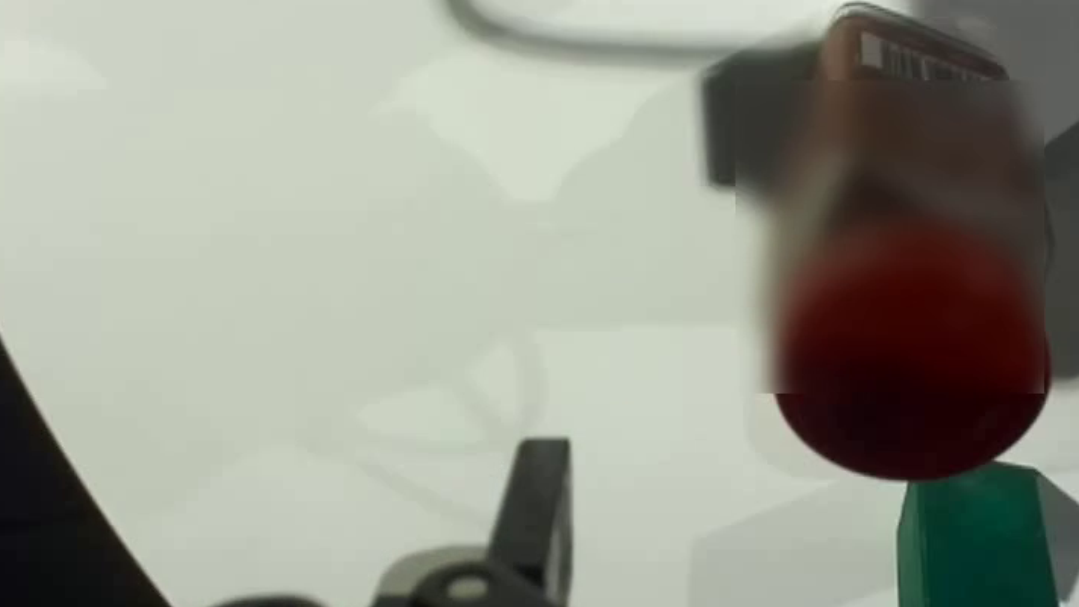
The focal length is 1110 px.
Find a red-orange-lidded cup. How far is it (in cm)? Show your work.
Pixel: (910, 208)
Edge pixels: (774, 242), (1049, 242)
Apparent size = 1049 - 774 = 275 px
Physical size: about 4.7 cm
Depth = focal length * physical size / apparent size = 1110 * 4.7 / 275 = 19.0 cm
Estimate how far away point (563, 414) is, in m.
0.340
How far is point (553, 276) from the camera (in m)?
0.309
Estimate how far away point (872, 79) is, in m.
0.215
